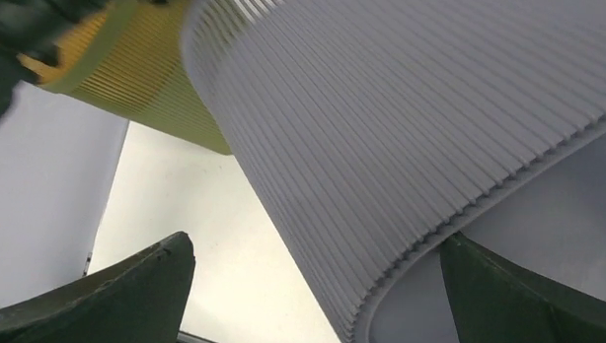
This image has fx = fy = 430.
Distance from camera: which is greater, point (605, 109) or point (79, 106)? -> point (79, 106)
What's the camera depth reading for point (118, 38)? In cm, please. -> 47.3 cm
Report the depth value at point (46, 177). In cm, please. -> 85.9 cm
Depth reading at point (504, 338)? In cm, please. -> 9.5 cm
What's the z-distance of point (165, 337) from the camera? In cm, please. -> 12.2 cm
